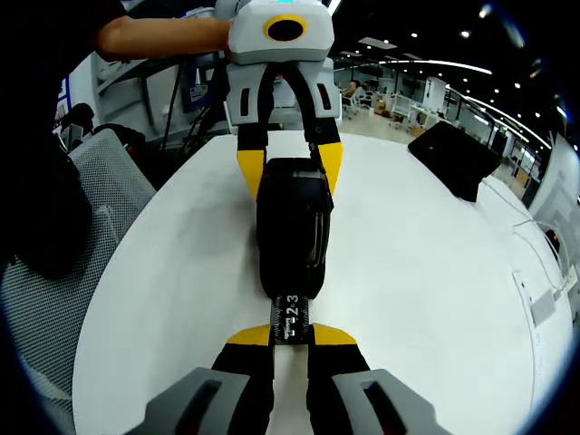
[INFO] the blade near 290,318 z distance from camera: 11.9 centimetres
[INFO] spatial distance the surface at 203,335 to the blade near 290,318: 7.1 centimetres
[INFO] the surface at 204,177 range from camera: 29.3 centimetres
[INFO] depth to the surface at 372,97: 371.7 centimetres
[INFO] the surface at 203,335 z distance from camera: 12.1 centimetres
[INFO] the surface at 374,202 depth (from camera): 23.9 centimetres
[INFO] the surface at 415,163 compared to the surface at 390,209, nearer: The surface at 390,209
